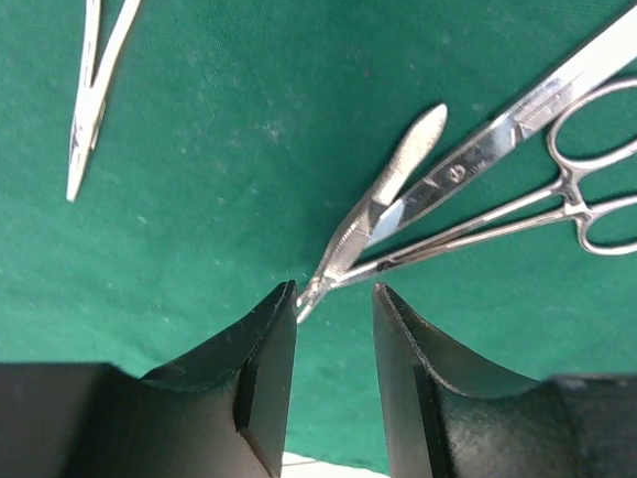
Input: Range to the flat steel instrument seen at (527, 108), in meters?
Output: ~0.10 meters
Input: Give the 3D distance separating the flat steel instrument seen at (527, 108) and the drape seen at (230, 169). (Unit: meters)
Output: ~0.08 meters
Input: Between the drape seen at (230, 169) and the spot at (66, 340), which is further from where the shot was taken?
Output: The spot at (66, 340)
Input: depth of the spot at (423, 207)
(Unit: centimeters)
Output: ~13 centimeters
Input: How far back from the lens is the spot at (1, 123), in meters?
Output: ~0.12 meters
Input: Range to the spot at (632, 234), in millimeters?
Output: ~130 millimeters
